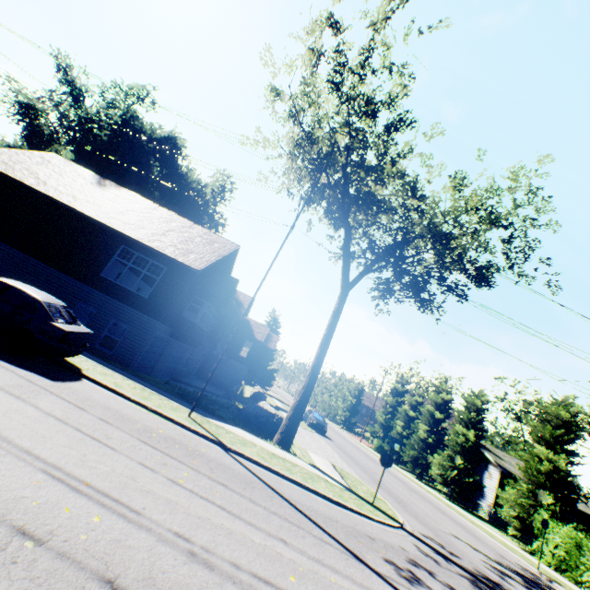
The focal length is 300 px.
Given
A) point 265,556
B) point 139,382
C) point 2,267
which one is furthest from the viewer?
point 2,267

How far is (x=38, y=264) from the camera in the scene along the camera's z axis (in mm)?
16016

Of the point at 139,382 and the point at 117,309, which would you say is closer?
the point at 139,382

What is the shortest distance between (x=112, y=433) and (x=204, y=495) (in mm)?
2398

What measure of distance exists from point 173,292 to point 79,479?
43.2ft

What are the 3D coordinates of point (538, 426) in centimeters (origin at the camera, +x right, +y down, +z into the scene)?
(1794, 966, 2170)

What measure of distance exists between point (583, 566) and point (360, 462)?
1220 cm

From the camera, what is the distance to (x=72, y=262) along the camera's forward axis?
1627 centimetres

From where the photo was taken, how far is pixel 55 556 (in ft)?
9.62

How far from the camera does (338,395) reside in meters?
72.4

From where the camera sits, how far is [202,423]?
10.2m

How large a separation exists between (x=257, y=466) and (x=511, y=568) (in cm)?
1234

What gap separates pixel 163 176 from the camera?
38.9m

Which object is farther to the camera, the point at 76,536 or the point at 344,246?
the point at 344,246

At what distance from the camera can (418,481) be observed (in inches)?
1148

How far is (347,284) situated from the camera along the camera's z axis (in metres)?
16.1

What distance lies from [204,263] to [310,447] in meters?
12.5

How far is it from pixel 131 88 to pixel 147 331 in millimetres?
38877

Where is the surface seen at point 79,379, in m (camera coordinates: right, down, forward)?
(-6.39, 2.50, 8.76)

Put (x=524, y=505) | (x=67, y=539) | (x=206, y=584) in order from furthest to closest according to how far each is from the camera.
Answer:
(x=524, y=505)
(x=206, y=584)
(x=67, y=539)

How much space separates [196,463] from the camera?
272 inches

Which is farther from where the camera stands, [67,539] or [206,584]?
[206,584]

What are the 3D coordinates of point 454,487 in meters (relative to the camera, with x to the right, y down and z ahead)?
(14.17, 17.03, 26.14)
